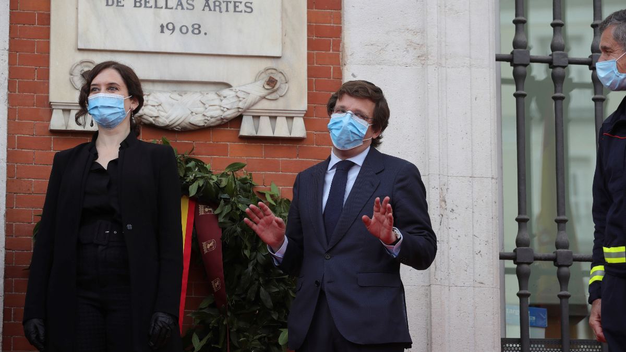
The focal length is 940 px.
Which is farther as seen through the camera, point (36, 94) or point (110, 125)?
point (36, 94)

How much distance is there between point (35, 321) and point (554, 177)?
4017 millimetres

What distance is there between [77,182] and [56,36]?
2019mm

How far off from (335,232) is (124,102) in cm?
126

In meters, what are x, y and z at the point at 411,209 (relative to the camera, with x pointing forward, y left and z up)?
(4.19, -0.44, -0.15)

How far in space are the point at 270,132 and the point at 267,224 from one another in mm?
1970

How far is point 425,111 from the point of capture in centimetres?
627

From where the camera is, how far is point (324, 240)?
13.8 feet

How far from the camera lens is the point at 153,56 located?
6.14 meters

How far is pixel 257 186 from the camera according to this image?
6.14 metres

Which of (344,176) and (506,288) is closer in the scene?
(344,176)

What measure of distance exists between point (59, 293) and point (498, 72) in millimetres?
3830

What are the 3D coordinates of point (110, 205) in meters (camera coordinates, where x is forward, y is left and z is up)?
(4.30, 0.93, -0.13)

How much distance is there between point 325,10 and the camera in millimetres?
6418

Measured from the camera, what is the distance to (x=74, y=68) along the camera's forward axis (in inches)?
236

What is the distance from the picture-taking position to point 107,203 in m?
4.30

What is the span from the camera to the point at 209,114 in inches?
239

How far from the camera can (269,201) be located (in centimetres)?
595

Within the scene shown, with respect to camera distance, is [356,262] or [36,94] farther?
[36,94]

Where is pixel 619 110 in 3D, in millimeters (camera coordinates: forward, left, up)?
(4098, -1340, 285)

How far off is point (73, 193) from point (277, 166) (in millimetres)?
2099
